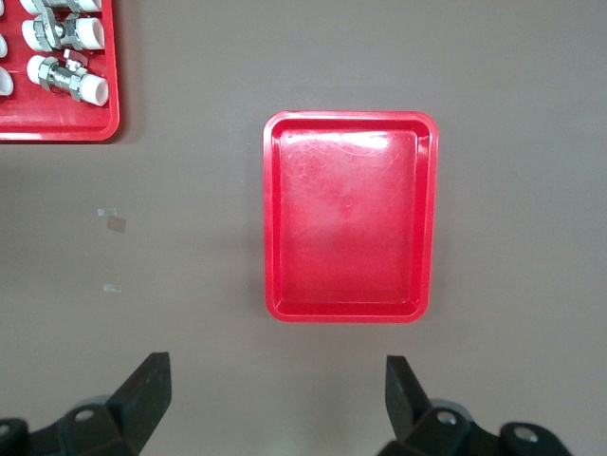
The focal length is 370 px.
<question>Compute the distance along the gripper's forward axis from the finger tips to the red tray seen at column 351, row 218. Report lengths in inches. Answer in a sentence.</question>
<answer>Along the tool axis, the red tray seen at column 351, row 218 sits beyond the tool tip by 17.3 in.</answer>
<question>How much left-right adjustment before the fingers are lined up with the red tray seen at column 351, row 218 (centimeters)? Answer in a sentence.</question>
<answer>The left/right displacement of the red tray seen at column 351, row 218 relative to the tool tip is 8.9 cm right.</answer>
